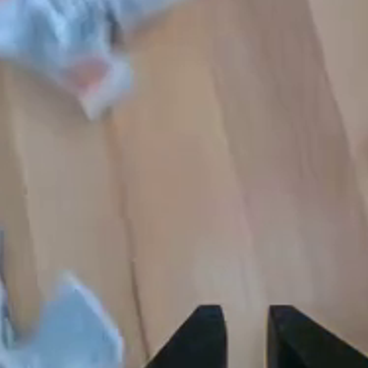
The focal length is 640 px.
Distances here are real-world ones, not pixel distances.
[INFO] the point at column 40, row 99 ↔ the point at column 64, row 81 distance: 1.8 cm
[INFO] distance from camera to the point at column 83, row 69: 26.4 cm
[INFO] the point at column 40, row 99 camera range: 27.9 cm
